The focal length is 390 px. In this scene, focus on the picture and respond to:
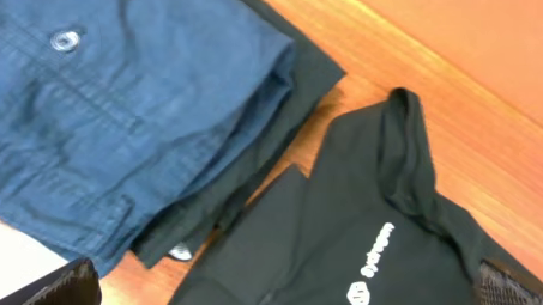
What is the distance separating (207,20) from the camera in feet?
0.996

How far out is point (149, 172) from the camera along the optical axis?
27.9 centimetres

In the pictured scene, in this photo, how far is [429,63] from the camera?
49.2 cm

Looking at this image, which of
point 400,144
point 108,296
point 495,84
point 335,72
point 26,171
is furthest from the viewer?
point 495,84

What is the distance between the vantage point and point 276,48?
31.2 cm

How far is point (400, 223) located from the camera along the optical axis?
425mm

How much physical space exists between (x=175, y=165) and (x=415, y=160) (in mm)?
276

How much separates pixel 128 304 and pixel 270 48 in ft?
0.813

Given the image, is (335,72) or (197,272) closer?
(197,272)

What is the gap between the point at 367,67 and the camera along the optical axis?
466 mm

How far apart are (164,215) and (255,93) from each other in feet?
0.402

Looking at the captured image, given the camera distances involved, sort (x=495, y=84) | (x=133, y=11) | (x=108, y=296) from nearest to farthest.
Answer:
(x=133, y=11) → (x=108, y=296) → (x=495, y=84)

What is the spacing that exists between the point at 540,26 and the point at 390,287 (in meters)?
0.316

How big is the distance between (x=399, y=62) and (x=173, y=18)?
0.300 m

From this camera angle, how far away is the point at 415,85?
0.478 meters

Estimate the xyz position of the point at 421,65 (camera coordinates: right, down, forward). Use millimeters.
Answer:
(193, -113, 488)

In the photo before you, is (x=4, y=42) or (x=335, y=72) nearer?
(x=4, y=42)

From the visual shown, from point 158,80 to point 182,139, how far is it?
0.153 feet

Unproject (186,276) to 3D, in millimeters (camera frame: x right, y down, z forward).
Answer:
(-76, 111, 355)

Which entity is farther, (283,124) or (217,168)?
(283,124)

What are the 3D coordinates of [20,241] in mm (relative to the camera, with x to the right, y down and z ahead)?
(-208, 73, 332)

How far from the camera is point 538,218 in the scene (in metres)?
0.477

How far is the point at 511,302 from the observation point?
0.258 ft
